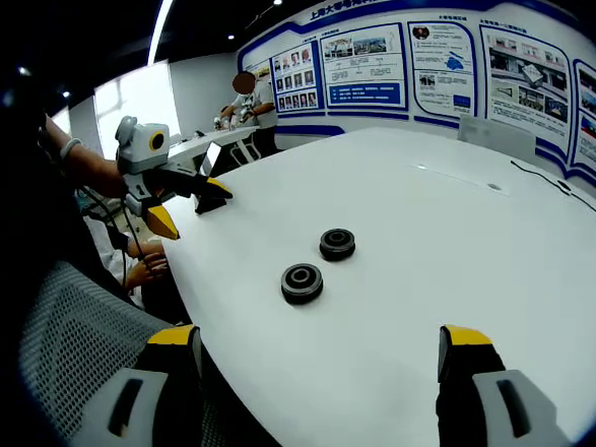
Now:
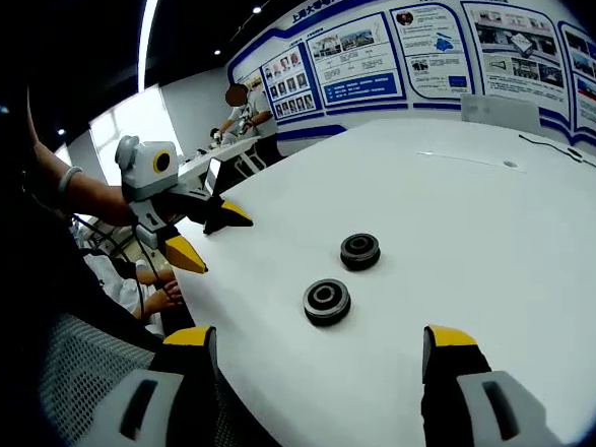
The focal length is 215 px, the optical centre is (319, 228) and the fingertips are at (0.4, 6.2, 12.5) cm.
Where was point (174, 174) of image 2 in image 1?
[165, 153]
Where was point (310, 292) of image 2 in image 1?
[288, 272]
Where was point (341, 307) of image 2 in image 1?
[314, 288]
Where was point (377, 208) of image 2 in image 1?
[359, 209]
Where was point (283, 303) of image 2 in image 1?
[262, 280]
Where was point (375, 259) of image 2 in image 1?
[350, 252]
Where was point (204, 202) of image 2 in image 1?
[191, 179]
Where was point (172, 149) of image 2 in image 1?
[166, 131]
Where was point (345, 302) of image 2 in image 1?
[318, 284]
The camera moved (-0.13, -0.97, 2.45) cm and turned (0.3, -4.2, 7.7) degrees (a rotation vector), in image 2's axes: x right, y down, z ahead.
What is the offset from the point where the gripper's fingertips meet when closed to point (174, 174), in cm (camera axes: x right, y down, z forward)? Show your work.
In image 1: (165, 153)
Lens distortion: too large to triangulate
Depth by eye: about 22.3 cm
Right of the camera: about -18.6 cm
Down from the camera: about -6.9 cm
Offset = (right, down, depth) - fingertips = (-18.6, -6.9, 22.3) - (0.4, 6.2, 12.5) = (-19.0, -13.1, 9.8) cm
Between the fingers? no
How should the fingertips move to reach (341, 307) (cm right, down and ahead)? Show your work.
In image 1: (314, 288)
Lens distortion: too large to triangulate
Depth by eye: about 17.2 cm
Right of the camera: about 1.8 cm
Down from the camera: about 6.6 cm
Offset = (right, down, depth) - fingertips = (1.8, 6.6, 17.2) - (0.4, 6.2, 12.5) = (1.4, 0.4, 4.7) cm
Between the fingers? no
